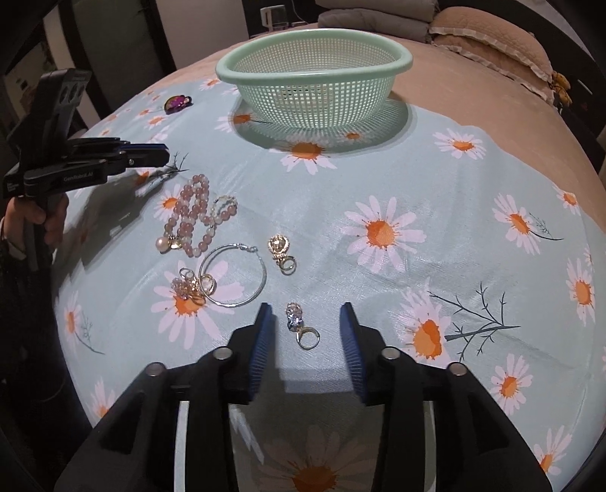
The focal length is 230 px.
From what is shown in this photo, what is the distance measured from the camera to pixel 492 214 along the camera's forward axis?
136mm

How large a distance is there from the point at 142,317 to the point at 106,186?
20.9 cm

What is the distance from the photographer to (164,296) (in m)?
0.137

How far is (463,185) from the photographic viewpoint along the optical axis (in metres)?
0.152

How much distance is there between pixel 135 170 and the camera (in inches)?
8.52

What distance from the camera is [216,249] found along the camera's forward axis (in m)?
0.154

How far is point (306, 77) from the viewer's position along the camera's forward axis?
0.132 m

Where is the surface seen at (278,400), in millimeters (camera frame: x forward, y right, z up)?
(102, -12, -76)

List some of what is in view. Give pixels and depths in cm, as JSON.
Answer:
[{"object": "small crystal earring", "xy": [299, 325], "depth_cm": 12.4}]

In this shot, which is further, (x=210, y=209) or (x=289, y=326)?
(x=210, y=209)

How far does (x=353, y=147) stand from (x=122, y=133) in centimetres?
41.6

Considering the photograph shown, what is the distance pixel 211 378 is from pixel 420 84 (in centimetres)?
44.4

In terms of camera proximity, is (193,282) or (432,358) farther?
(193,282)

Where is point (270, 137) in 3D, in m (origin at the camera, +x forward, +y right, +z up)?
(0.207, -0.031, 0.111)

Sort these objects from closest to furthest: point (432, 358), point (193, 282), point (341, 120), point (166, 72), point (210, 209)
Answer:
point (432, 358) < point (193, 282) < point (210, 209) < point (341, 120) < point (166, 72)

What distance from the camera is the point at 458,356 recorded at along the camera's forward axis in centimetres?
10.3

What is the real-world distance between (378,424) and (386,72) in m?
0.233

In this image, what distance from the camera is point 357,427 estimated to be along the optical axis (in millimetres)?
90
